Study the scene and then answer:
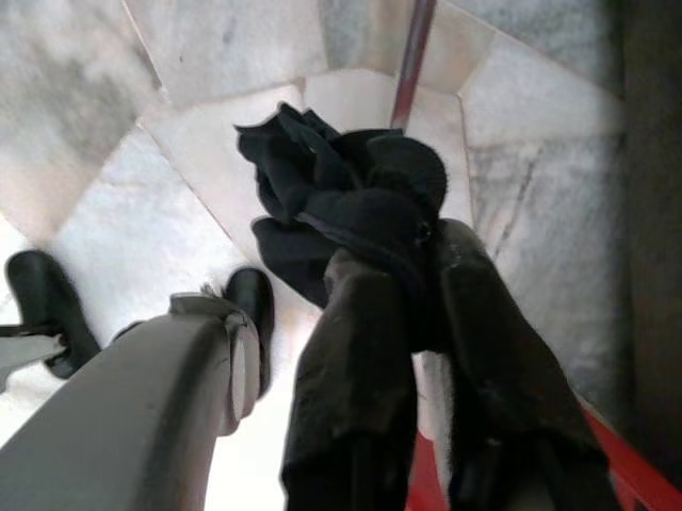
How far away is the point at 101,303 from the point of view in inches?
24.49

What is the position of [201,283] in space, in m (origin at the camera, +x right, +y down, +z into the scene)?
(-0.205, 0.046, 0.630)

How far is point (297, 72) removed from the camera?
0.613 meters

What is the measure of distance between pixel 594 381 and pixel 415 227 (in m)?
0.767

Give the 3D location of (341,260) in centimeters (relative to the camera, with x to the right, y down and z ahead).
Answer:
(0.0, 0.1, 7.9)

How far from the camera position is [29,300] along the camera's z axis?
0.592m

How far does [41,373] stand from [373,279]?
730 millimetres

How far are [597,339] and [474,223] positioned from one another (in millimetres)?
280

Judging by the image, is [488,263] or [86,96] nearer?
[488,263]

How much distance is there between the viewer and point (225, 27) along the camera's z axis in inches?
23.77

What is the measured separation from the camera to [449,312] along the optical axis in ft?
0.214

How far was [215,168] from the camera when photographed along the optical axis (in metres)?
0.617

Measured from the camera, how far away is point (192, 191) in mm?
617

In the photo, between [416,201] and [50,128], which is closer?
[416,201]

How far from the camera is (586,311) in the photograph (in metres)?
0.690

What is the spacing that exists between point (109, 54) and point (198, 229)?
0.270 m

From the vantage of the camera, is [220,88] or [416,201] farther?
[220,88]

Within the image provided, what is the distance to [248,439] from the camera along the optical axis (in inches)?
26.08

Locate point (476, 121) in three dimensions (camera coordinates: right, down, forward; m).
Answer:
(0.201, -0.196, 0.647)

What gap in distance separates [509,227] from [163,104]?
0.541 m

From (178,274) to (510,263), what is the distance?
0.502 m
